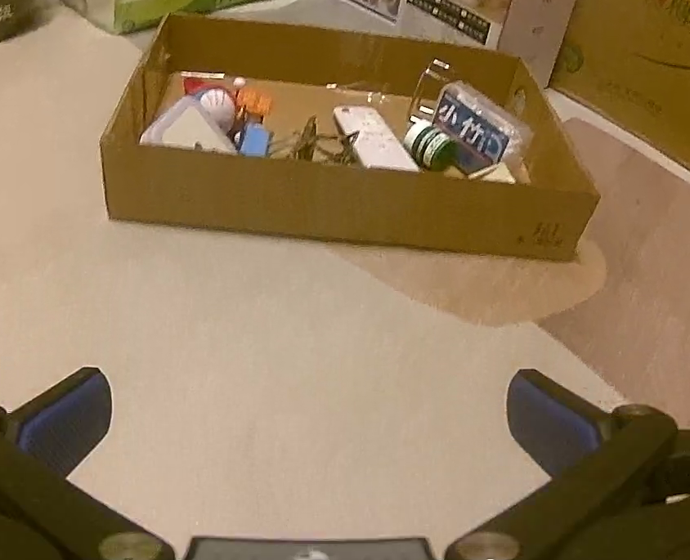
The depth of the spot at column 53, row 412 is 104 millimetres.
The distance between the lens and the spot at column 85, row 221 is 389 millimetres.
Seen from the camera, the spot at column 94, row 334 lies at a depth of 330 millimetres.
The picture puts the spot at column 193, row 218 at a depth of 396 millimetres.
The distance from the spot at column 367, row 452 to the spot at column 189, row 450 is 92 millimetres.
